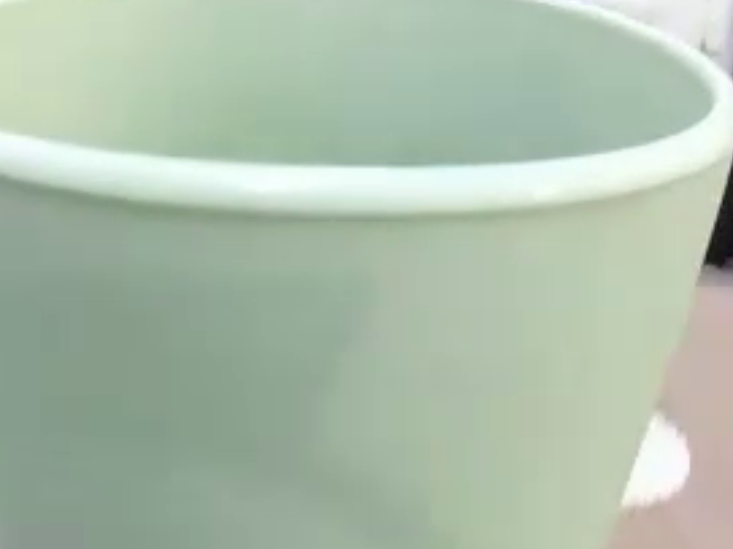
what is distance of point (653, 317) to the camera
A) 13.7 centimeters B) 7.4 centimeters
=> B) 7.4 centimeters
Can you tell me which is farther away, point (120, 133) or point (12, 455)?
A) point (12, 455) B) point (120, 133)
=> B) point (120, 133)
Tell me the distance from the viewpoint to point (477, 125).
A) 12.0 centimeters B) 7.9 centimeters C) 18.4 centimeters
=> A) 12.0 centimeters
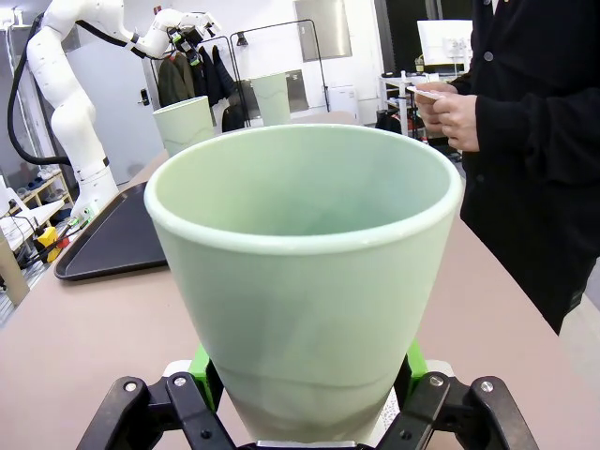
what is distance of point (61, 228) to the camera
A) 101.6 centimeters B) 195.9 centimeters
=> A) 101.6 centimeters
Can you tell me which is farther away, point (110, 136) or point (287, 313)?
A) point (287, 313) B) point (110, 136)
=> B) point (110, 136)
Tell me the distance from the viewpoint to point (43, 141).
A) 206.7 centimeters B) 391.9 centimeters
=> B) 391.9 centimeters
